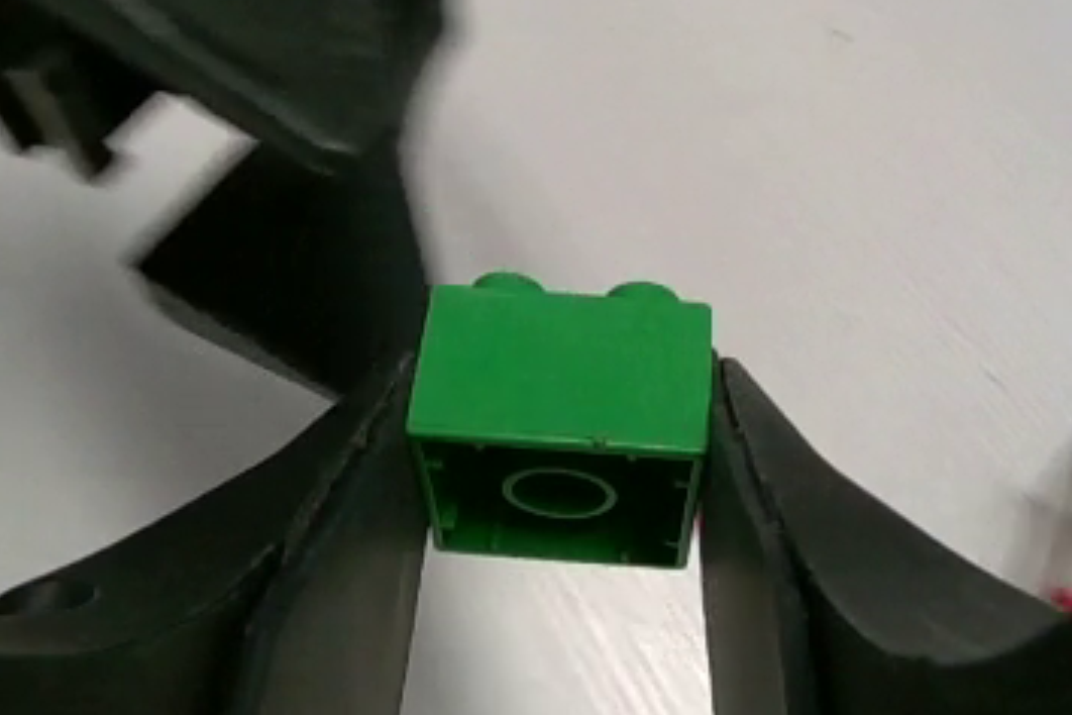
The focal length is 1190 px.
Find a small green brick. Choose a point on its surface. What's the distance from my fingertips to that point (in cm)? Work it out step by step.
Where the fingertips would meet: at (565, 386), depth ≈ 14.9 cm
Small green brick: at (558, 419), depth ≈ 12.4 cm
Forward = object depth - fingertip depth = 12.4 - 14.9 = -2.5 cm
Right of the fingertips ≈ 0.0 cm
Down from the fingertips ≈ 0.1 cm
Straight-line distance = sqrt(forward^2 + right^2 + down^2) = sqrt((-2.5)^2 + 0.0^2 + 0.1^2) = 2.5 cm
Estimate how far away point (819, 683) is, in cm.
6.5
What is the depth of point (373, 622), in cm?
10.8
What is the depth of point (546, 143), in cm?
43.9
